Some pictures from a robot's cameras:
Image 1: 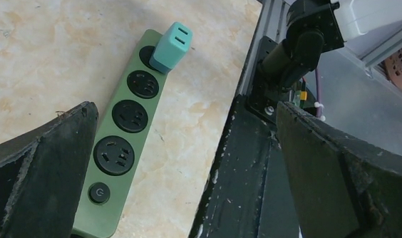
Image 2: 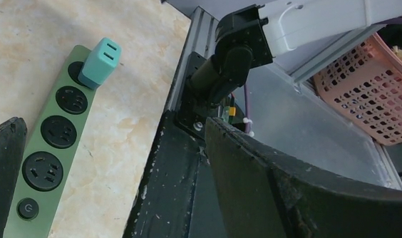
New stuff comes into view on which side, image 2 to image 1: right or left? left
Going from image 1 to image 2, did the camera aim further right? yes
